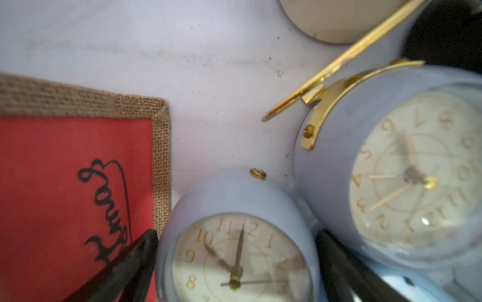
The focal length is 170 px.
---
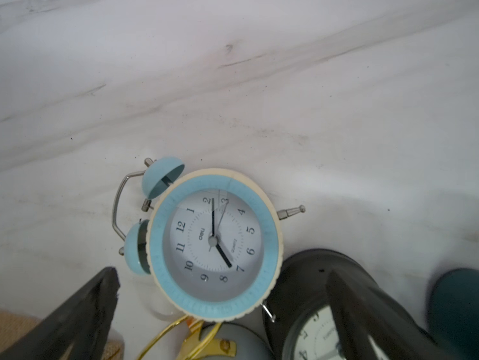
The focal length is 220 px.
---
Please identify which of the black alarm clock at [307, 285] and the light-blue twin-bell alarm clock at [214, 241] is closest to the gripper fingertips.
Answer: Go with the light-blue twin-bell alarm clock.
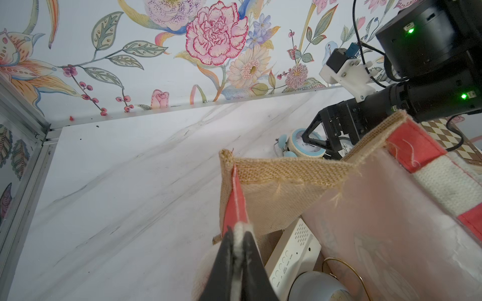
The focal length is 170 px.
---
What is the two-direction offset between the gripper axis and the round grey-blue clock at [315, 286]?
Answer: Go 9.6 centimetres to the right and 15.4 centimetres down.
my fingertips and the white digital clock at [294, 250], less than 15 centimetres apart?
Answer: nope
